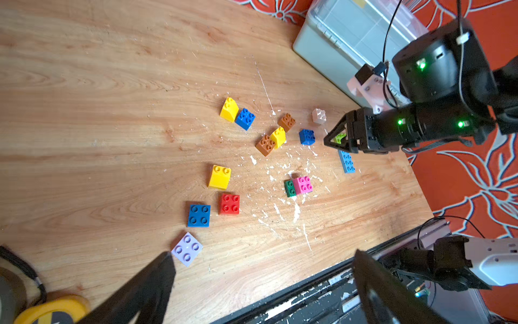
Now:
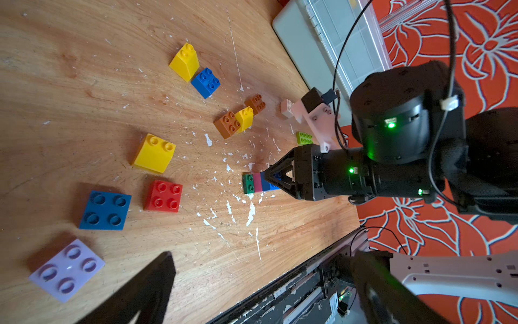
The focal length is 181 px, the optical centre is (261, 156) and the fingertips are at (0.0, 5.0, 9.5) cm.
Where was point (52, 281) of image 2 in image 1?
[180, 254]
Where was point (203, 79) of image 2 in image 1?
[242, 117]
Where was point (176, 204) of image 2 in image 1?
[237, 208]
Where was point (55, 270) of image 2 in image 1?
[181, 249]
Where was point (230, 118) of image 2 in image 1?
[266, 139]
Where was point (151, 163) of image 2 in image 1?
[218, 183]
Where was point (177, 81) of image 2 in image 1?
[226, 124]
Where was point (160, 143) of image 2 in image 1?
[221, 170]
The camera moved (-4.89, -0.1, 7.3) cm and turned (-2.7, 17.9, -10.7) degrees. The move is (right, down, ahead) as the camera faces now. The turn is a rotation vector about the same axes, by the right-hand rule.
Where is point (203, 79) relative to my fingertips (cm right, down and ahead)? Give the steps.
In image 1: (242, 117)
Lens distortion: small, but non-square pixels can throw off triangulation
Depth ≈ 27.5 cm
Right of the camera ≈ -8.8 cm
Down from the camera ≈ -11.0 cm
Offset = (right, down, depth) - fingertips = (-8.8, -11.0, 27.5) - (0.0, 5.0, 9.5) = (-8.8, -16.0, 18.0) cm
Between the fingers? no
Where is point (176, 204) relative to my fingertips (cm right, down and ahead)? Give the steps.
In image 1: (237, 208)
Lens distortion: small, but non-square pixels can throw off triangulation
Depth ≈ 20.9 cm
Right of the camera ≈ -9.8 cm
Down from the camera ≈ 5.1 cm
Offset = (right, down, depth) - fingertips = (-9.8, 5.1, 20.9) - (0.0, 5.0, 9.5) = (-9.8, 0.1, 11.4) cm
Between the fingers? no
